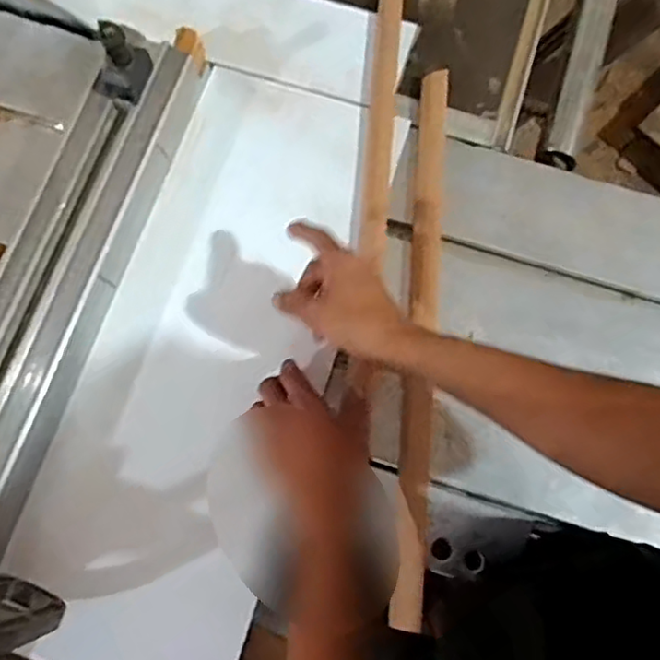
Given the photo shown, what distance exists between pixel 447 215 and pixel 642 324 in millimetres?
223

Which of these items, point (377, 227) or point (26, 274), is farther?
point (377, 227)

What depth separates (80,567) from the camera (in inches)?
22.44

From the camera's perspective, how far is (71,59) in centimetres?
69.7

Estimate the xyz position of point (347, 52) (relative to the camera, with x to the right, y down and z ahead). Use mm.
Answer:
(19, -311, 718)

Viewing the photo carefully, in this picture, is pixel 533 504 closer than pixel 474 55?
Yes

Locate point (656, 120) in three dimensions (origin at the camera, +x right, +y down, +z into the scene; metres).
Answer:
(0.784, -0.503, 1.538)

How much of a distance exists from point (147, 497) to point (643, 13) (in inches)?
40.52

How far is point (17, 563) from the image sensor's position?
0.56 meters

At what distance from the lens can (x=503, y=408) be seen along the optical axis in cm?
45.9

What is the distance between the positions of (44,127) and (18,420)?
32.9 centimetres

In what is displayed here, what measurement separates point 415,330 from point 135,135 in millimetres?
348

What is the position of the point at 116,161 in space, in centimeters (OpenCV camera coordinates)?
(-20.7, -16.3, 62.1)

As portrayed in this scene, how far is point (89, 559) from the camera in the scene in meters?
0.57

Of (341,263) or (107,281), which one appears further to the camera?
(107,281)

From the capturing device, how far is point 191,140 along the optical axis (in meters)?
0.69

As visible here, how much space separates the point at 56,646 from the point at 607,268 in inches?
24.86

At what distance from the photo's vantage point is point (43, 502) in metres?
0.57

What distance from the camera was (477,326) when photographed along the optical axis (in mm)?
647

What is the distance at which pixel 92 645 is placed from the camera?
553mm

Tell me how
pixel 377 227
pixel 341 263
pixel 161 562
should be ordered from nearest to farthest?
pixel 341 263
pixel 161 562
pixel 377 227

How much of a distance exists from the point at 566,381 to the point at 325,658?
0.785 feet

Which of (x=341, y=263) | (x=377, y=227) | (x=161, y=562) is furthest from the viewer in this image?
(x=377, y=227)
